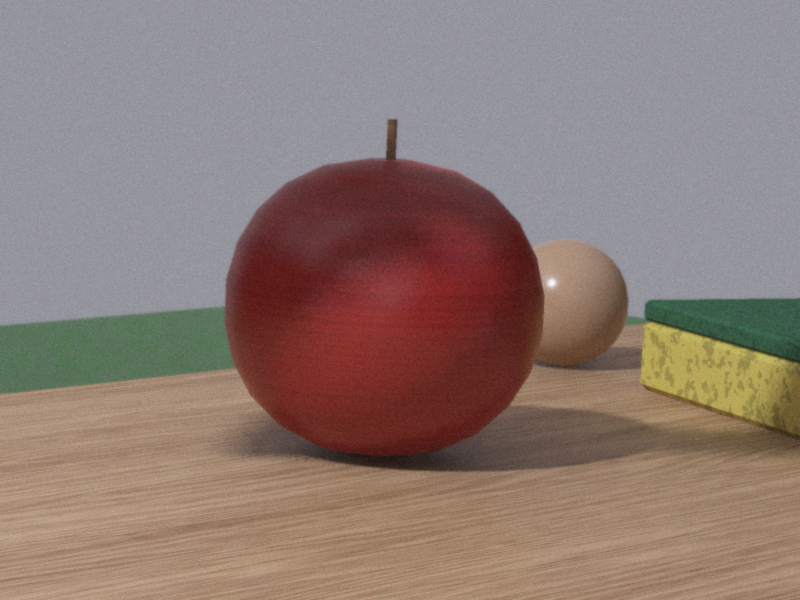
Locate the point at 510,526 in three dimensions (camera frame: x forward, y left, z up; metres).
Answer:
(0.608, -0.025, -0.051)

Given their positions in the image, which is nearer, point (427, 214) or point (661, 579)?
point (661, 579)

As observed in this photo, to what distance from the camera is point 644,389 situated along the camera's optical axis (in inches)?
32.11

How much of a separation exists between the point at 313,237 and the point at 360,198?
0.049 ft

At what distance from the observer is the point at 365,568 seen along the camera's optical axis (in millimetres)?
559

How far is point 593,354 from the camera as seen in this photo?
33.30 inches

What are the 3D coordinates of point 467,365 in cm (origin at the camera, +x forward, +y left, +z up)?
(65.5, -1.6, -1.6)

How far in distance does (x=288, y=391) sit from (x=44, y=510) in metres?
0.083

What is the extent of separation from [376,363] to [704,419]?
5.90 inches

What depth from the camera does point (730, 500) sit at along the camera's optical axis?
65.0 centimetres

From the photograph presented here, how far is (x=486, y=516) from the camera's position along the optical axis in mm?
618

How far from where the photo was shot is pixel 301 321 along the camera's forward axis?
652mm

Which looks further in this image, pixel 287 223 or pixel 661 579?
pixel 287 223

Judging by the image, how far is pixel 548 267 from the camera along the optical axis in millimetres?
839

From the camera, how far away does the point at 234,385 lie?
2.580 ft

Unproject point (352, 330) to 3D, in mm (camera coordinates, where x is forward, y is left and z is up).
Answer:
(648, 11, -7)

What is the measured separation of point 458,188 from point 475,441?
79mm

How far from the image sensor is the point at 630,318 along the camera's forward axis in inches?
269.63

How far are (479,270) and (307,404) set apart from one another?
0.174ft

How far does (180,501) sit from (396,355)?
0.066m
